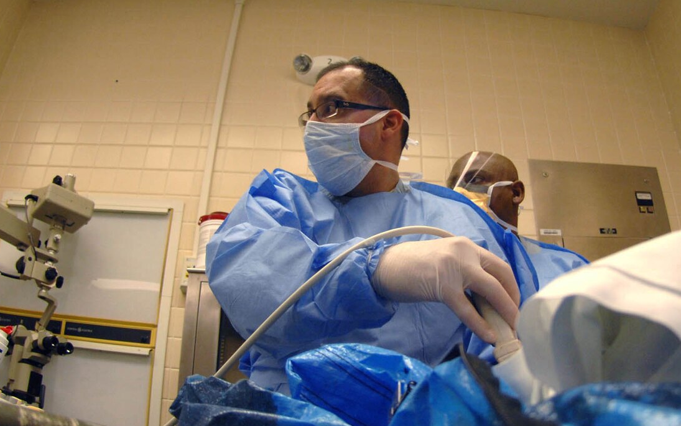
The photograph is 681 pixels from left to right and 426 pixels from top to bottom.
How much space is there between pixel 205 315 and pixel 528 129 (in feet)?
5.19

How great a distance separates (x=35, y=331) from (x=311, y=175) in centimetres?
111

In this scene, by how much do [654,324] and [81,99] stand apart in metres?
2.92

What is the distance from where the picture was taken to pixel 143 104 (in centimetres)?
287

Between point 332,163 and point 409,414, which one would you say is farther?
point 332,163

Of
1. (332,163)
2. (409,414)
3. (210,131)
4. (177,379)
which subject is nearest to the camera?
(409,414)

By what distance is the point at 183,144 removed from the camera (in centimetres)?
273

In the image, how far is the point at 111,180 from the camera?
2672 mm

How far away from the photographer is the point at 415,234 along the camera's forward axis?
129 cm

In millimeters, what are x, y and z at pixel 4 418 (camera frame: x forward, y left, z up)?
(374, 187, -117)

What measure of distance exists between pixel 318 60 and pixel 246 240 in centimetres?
178

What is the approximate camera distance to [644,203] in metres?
2.55

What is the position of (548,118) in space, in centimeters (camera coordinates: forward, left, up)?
(278, -95, 43)

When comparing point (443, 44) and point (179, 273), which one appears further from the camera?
point (443, 44)

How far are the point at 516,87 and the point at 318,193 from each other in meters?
1.75

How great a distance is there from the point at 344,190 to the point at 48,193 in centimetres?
133

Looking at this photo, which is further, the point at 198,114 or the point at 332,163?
the point at 198,114

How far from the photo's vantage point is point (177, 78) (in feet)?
9.64

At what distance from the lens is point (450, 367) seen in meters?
0.45

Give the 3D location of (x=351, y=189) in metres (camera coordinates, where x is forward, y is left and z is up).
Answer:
(1.45, -0.03, 0.05)

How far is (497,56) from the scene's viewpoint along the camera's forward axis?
2972 millimetres

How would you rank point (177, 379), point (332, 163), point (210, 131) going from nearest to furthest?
point (332, 163)
point (177, 379)
point (210, 131)

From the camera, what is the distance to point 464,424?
16.6 inches
